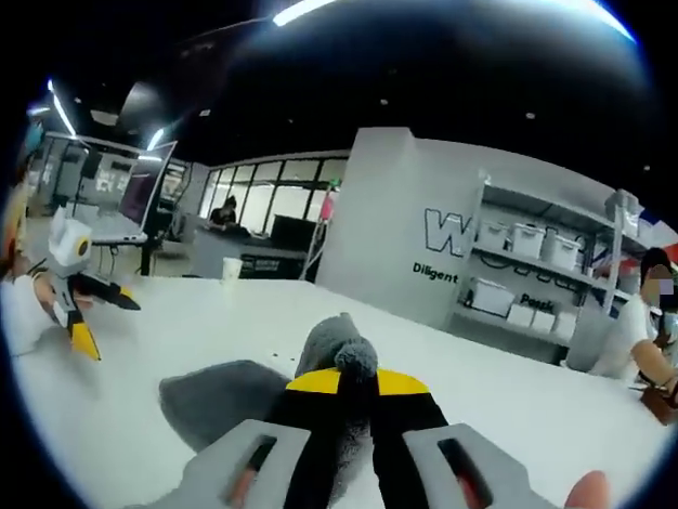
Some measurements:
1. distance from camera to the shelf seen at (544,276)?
1.67 meters
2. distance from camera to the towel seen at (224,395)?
0.22 meters
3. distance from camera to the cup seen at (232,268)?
0.69 meters
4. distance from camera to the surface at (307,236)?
3.53 meters
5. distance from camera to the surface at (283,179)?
4.43 meters
